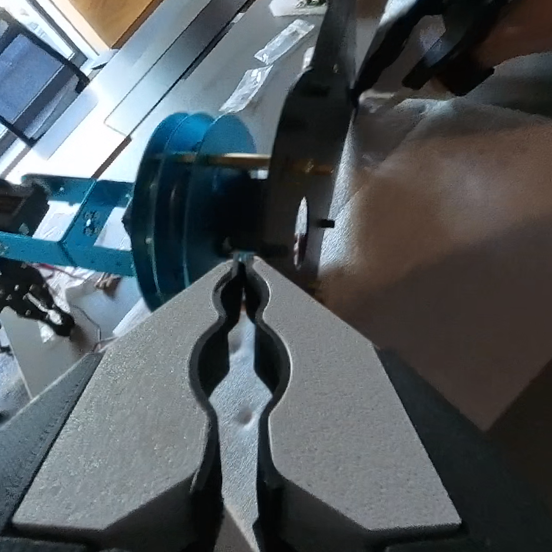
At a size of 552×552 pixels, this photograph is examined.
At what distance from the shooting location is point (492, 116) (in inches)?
13.40

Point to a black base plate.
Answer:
(318, 120)

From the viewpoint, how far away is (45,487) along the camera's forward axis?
0.216 feet

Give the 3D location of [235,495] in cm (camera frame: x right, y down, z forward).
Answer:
(-2.6, 13.3, 27.6)

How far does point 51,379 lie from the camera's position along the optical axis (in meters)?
0.428

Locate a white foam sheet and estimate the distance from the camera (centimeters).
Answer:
[508,230], 28.8 centimeters

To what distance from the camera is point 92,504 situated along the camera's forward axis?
6.4 centimetres

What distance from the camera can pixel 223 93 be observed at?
55.3 cm

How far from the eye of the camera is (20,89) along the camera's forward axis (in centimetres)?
221.0

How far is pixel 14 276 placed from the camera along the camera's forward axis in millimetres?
391

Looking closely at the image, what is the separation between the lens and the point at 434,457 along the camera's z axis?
0.074 meters
